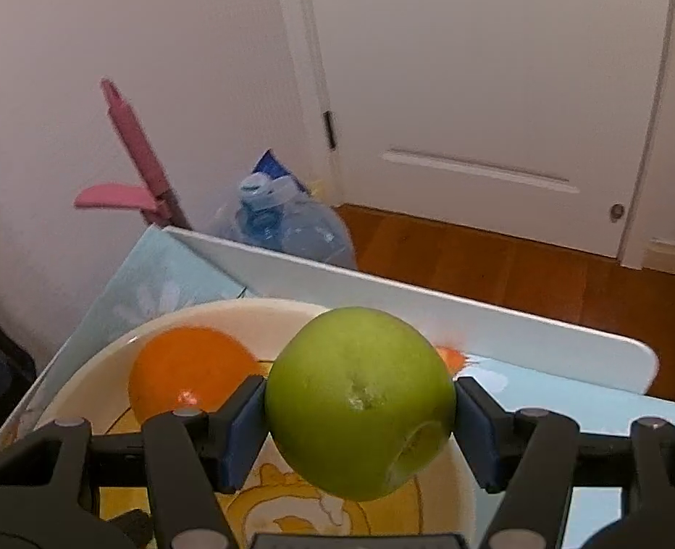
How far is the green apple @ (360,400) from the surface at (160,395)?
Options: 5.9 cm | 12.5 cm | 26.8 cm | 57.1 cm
12.5 cm
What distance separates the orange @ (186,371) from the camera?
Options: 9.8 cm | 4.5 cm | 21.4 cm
21.4 cm
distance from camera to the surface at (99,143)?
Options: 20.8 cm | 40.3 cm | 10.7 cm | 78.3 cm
78.3 cm
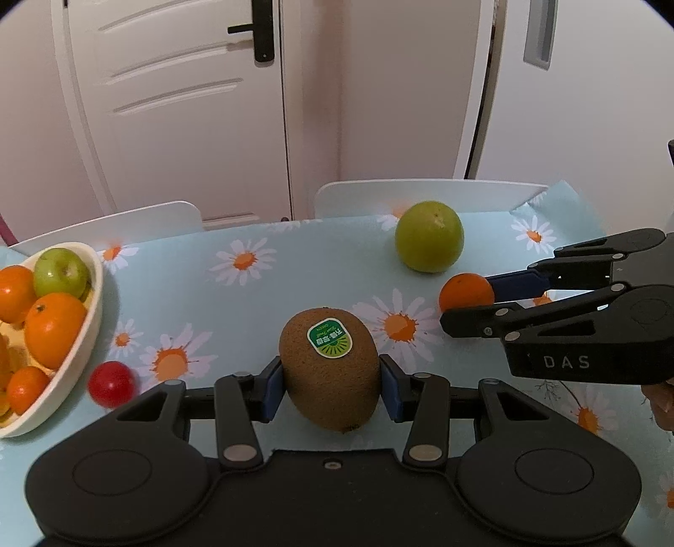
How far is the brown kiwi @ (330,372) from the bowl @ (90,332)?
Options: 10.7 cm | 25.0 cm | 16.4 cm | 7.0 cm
16.4 cm
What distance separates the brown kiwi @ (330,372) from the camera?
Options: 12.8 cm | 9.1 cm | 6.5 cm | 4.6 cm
12.8 cm
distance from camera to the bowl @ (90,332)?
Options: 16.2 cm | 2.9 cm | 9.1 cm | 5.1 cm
16.2 cm
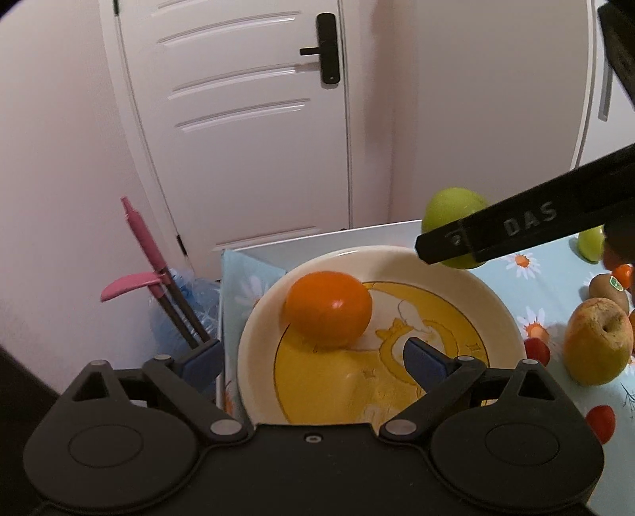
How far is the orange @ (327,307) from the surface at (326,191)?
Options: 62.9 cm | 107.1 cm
107.1 cm
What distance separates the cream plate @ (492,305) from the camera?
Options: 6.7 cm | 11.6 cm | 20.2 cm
20.2 cm
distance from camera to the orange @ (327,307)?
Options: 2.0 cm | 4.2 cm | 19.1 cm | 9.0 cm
19.1 cm
